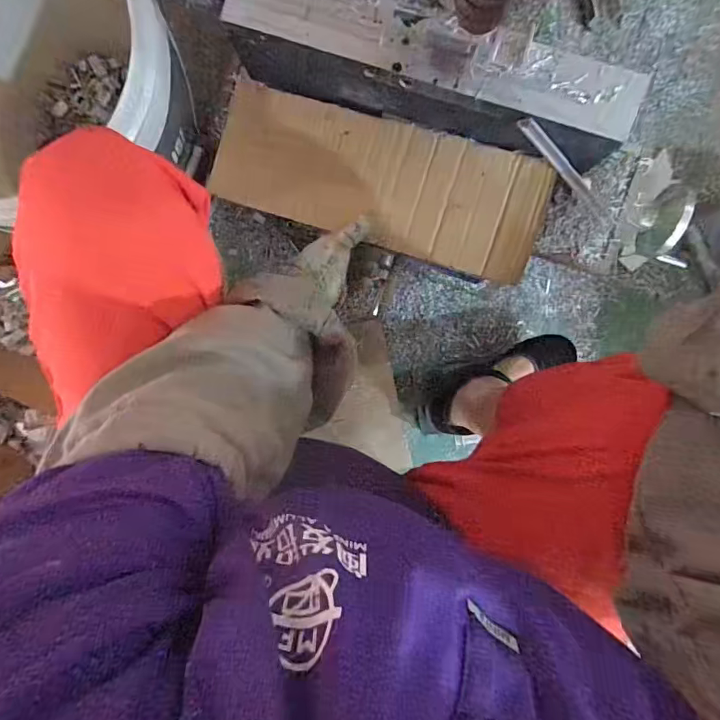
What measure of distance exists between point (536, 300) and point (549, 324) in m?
0.045

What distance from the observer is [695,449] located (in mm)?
274

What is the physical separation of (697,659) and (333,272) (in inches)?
15.17

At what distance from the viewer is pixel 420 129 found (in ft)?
1.737

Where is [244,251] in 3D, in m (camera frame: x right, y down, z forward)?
(-0.193, -0.183, 0.773)

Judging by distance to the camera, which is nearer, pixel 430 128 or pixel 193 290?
pixel 193 290

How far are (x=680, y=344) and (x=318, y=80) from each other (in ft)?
1.382

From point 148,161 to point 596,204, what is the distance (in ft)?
1.685

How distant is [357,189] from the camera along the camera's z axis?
540mm

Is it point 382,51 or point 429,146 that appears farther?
point 429,146

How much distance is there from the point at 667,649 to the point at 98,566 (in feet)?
0.928

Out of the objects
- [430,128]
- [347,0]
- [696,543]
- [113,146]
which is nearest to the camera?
[696,543]

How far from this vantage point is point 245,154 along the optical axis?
53.5cm

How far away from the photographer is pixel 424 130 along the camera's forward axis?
0.530 meters

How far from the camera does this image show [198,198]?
395 millimetres

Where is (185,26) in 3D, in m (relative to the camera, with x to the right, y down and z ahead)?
(-0.293, -0.563, 0.753)

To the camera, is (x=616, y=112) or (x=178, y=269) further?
(x=616, y=112)

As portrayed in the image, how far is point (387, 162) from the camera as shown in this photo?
0.535 m

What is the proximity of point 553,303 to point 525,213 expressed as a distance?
0.289 meters

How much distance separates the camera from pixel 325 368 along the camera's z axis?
0.430 m

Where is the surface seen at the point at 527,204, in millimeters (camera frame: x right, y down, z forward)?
(183, -175, 529)

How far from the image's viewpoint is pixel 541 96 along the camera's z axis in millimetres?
443

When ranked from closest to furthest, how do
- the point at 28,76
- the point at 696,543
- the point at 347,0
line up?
the point at 696,543 → the point at 347,0 → the point at 28,76
